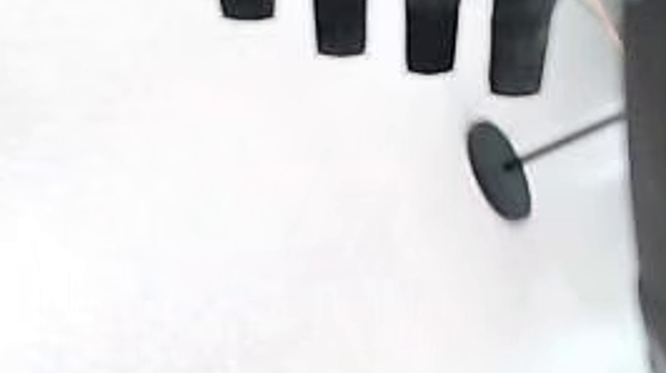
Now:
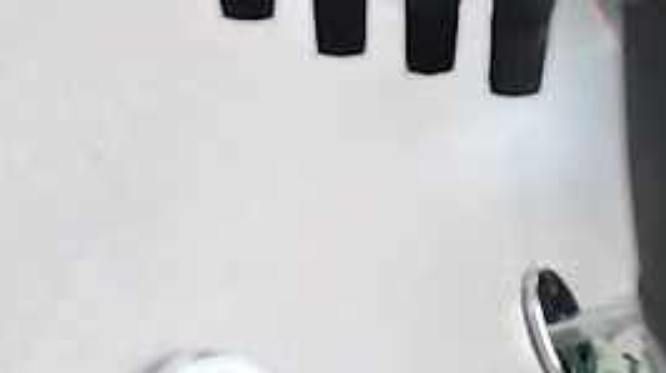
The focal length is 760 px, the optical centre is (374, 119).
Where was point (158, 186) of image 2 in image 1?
out of view
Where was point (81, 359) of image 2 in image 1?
out of view
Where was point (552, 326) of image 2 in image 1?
out of view
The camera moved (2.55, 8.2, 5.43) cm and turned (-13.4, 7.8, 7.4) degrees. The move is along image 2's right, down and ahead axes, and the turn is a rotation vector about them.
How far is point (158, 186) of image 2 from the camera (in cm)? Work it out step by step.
In image 1: out of view, so can't triangulate
Depth by eye ≈ 82.4 cm
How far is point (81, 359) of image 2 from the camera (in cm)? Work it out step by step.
In image 1: out of view, so can't triangulate
Depth by eye ≈ 66.6 cm
